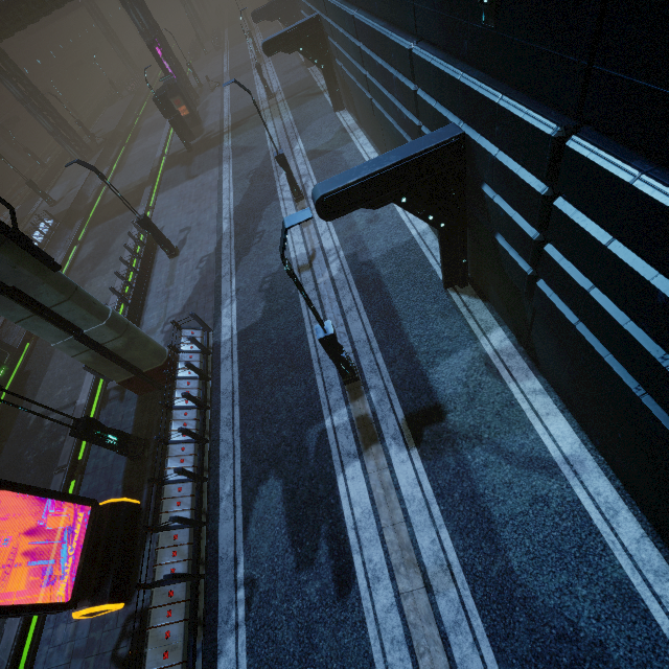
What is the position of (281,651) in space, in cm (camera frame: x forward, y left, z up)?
(715, 113, -678)

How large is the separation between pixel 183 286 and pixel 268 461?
10.5m

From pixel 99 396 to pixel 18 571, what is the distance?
21.2ft

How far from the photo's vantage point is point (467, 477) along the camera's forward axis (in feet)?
25.8

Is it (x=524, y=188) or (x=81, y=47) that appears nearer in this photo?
(x=524, y=188)

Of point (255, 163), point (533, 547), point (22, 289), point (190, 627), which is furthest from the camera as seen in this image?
point (255, 163)

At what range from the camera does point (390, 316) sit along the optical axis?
1130 cm

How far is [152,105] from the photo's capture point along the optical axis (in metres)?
47.8

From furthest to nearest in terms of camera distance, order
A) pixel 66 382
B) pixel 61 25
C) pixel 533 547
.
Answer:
1. pixel 61 25
2. pixel 66 382
3. pixel 533 547

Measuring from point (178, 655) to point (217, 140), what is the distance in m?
30.5

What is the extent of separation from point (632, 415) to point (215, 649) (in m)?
9.71

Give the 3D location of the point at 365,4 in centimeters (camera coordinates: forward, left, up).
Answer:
(1115, -103, 1099)

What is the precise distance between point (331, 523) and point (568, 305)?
7.06m

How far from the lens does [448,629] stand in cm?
653

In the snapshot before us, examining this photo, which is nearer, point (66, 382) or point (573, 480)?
point (573, 480)

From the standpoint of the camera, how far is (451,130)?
24.3 feet

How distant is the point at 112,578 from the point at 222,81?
151 feet

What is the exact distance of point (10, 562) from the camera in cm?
1190

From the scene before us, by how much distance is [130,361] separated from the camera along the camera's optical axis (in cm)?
1136

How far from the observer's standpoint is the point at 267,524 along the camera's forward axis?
344 inches

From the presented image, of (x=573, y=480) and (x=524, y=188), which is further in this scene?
(x=573, y=480)

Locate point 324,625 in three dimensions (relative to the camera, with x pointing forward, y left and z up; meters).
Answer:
(7.17, 0.21, -6.24)

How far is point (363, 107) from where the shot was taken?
17.6m
